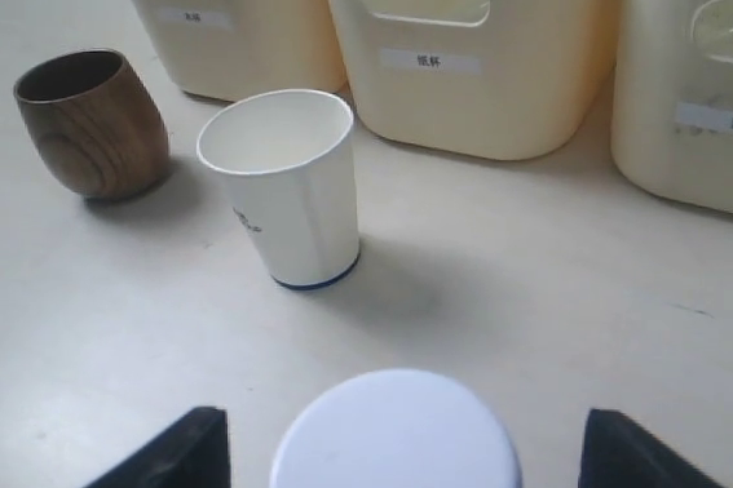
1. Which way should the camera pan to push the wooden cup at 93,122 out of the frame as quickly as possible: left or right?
Right.
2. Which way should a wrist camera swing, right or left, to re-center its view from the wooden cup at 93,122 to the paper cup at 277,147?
Right.
